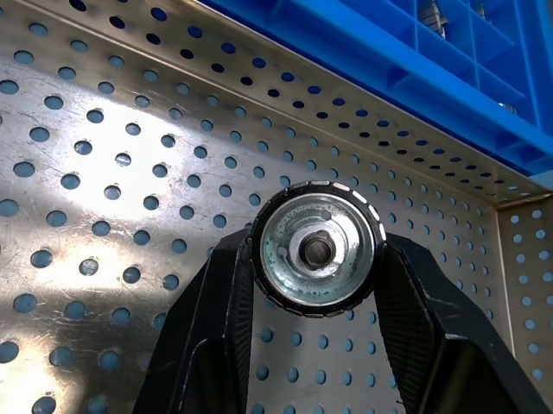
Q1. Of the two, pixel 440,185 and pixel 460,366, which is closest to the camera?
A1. pixel 460,366

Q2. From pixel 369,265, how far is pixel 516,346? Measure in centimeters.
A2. approximately 19.5 centimetres

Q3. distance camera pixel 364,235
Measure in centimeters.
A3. approximately 8.8 centimetres

